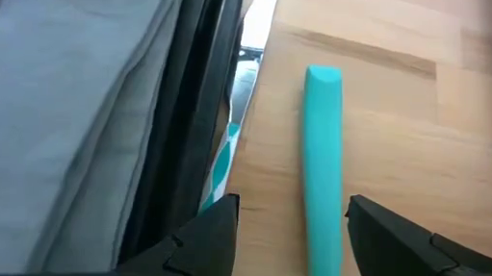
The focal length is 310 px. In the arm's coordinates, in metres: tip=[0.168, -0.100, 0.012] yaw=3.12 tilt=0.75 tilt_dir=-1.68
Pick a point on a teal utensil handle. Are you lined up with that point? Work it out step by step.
Teal utensil handle: pixel (321, 179)
Going straight down, the gripper lands at: (287, 227)
Offset right in the picture ≈ 0.015 m
Offset up in the picture ≈ 0.019 m
Picture right, in the arm's axes = (cos(yaw), sin(yaw)) = (cos(3.12), sin(3.12)) = (-1.000, 0.022)
Picture up, in the arm's axes = (-sin(yaw), cos(yaw)) = (-0.022, -1.000)
Move = offset right * picture right + offset up * picture up = 0.015 * (-1.000, 0.022) + 0.019 * (-0.022, -1.000) = (-0.015, -0.019) m
New position = tip + move = (0.168, -0.100) + (-0.015, -0.019) = (0.153, -0.119) m
Length of the move = sqrt((-0.015)^2 + (-0.019)^2) = 0.024 m
Lined up (within 0.02 m)? 0.024 >= 0.02, so no
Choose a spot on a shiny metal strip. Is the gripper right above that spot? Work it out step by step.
Shiny metal strip: pixel (252, 35)
Going straight down, the gripper lands at: (287, 227)
Offset right in the picture ≈ -0.017 m
Offset up in the picture ≈ 0.104 m
Picture right, in the arm's axes = (cos(yaw), sin(yaw)) = (cos(3.12), sin(3.12)) = (-1.000, 0.022)
Picture up, in the arm's axes = (-sin(yaw), cos(yaw)) = (-0.022, -1.000)
Move = offset right * picture right + offset up * picture up = -0.017 * (-1.000, 0.022) + 0.104 * (-0.022, -1.000) = (0.015, -0.104) m
New position = tip + move = (0.168, -0.100) + (0.015, -0.104) = (0.183, -0.204) m
Length of the move = sqrt(0.015^2 + (-0.104)^2) = 0.105 m
Lined up (within 0.02 m)? 0.105 >= 0.02, so no
